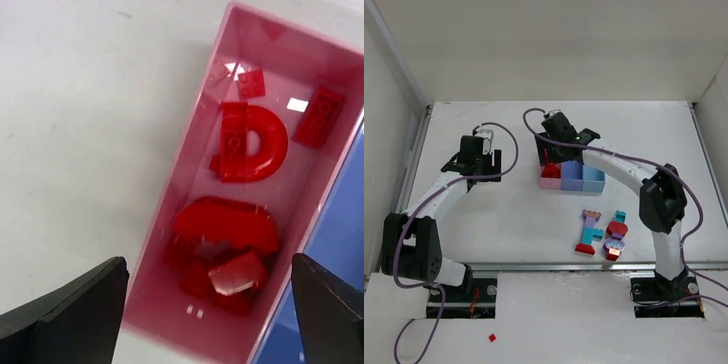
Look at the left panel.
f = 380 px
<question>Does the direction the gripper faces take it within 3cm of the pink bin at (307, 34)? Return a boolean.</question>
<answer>False</answer>
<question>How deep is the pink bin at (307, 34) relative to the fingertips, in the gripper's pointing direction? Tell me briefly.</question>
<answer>Around 8.1cm forward.</answer>
